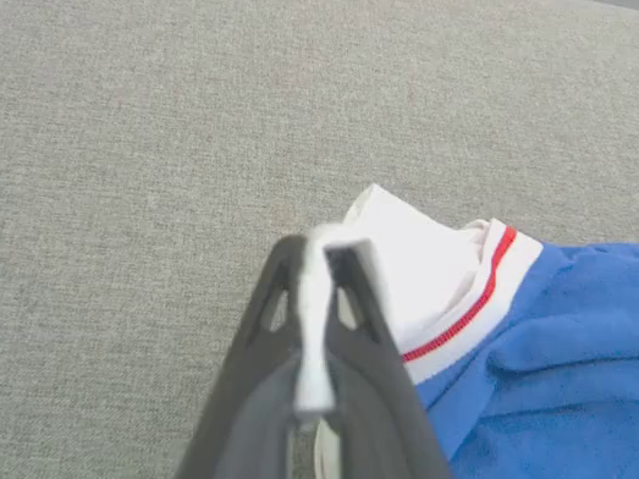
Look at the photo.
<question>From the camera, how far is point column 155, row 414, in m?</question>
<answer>0.183 m</answer>
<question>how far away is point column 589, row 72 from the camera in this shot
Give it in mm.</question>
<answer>354 mm</answer>
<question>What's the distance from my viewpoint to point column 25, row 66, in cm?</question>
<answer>25.5 cm</answer>
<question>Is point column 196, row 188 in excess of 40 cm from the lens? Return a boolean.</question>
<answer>false</answer>
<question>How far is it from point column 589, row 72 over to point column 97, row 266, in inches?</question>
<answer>11.8 in</answer>
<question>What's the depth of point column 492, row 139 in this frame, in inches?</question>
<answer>11.4 in</answer>
